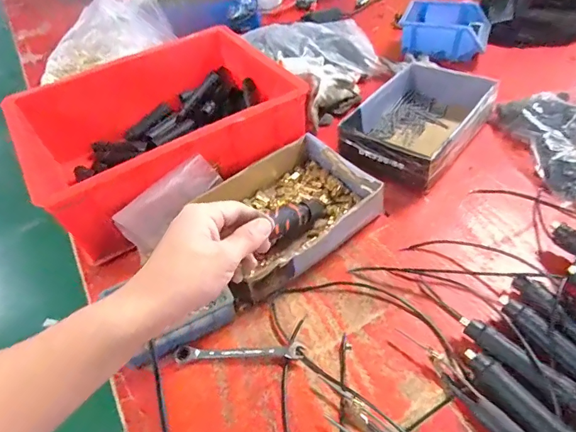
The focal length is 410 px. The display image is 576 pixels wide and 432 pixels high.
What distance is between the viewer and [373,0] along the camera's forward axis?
1158mm

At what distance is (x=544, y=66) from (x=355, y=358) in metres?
0.762

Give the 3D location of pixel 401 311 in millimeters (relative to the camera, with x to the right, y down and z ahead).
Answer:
(141, 118, 515)

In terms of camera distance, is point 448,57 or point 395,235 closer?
point 395,235

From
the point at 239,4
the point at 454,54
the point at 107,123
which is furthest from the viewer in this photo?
the point at 239,4

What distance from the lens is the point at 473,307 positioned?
1.651 feet

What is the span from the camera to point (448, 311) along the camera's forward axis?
508 millimetres

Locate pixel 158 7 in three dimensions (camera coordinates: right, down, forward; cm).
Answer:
(-31.3, -50.5, 100.1)

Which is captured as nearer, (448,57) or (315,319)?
(315,319)

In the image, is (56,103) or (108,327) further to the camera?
(56,103)

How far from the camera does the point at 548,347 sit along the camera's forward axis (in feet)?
1.420

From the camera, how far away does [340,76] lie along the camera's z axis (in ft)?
2.633

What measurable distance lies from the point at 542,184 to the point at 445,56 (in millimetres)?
397

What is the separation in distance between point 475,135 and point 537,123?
0.096 m

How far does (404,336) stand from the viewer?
0.492m

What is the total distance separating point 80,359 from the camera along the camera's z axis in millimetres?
299

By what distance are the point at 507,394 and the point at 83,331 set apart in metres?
0.390

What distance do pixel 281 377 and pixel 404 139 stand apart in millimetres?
468

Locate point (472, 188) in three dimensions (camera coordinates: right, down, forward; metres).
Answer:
(0.287, -0.043, 0.646)

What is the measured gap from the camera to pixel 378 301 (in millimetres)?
528

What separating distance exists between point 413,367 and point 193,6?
1.007 meters

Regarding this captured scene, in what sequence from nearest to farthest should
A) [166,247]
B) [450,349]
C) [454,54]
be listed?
[166,247]
[450,349]
[454,54]

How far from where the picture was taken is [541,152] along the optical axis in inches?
25.35
